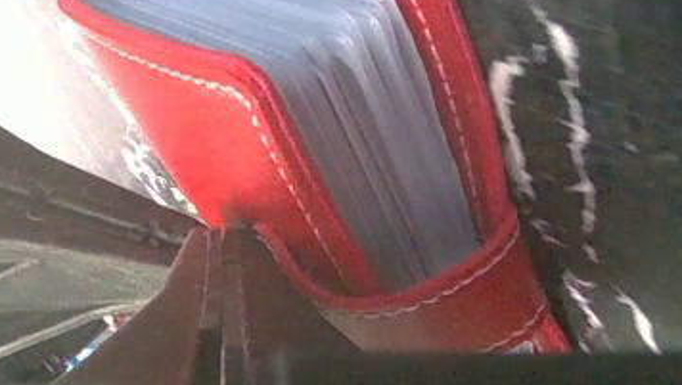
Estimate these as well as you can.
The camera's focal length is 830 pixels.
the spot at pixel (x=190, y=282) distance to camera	0.11 m
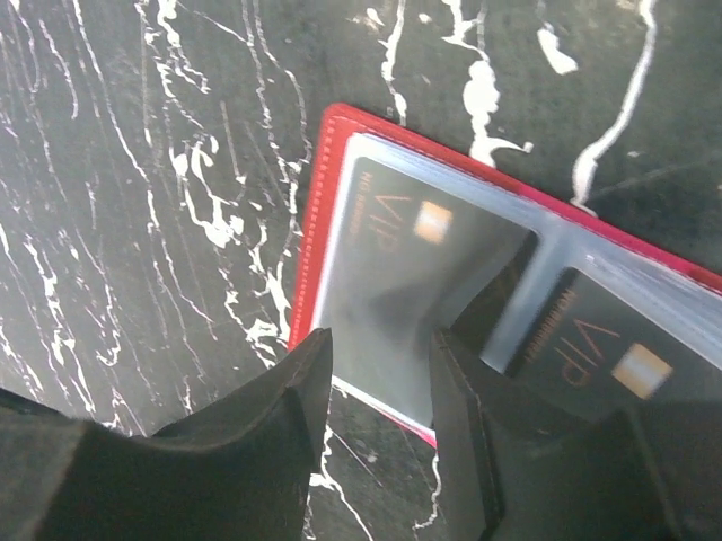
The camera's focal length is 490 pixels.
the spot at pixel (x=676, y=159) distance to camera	0.10 m
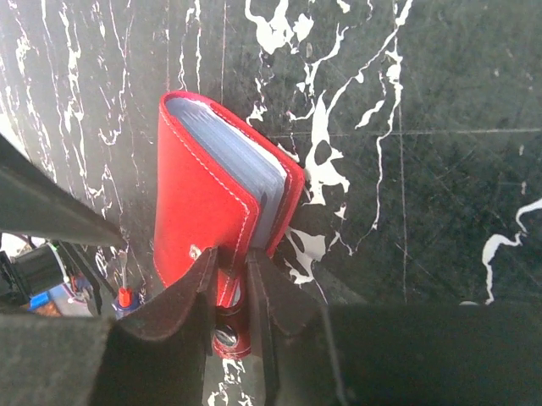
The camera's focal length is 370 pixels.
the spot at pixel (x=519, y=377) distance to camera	0.03 m
